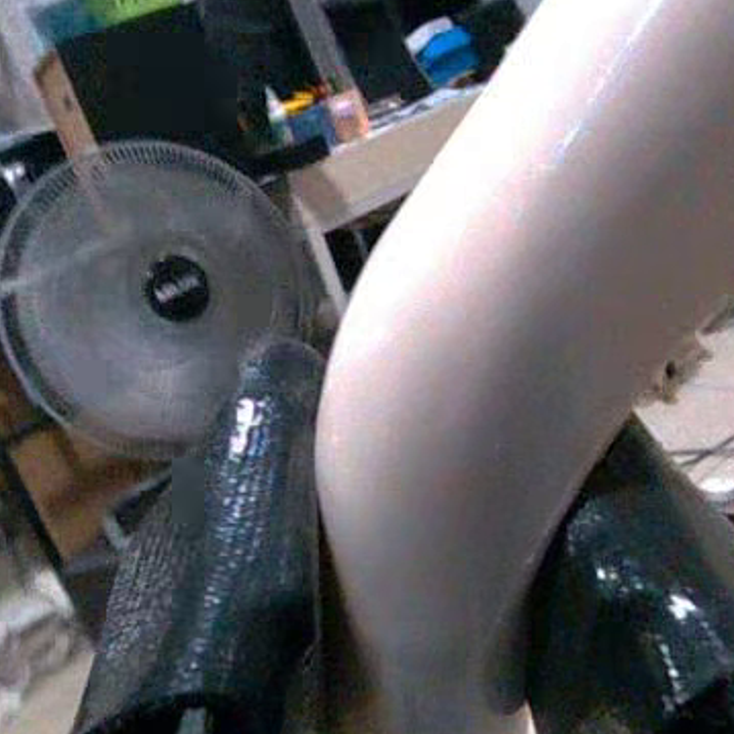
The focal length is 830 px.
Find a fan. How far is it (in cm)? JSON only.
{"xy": [146, 264], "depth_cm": 106.7}
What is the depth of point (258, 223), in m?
1.15
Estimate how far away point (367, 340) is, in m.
0.06
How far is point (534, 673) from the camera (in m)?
0.07
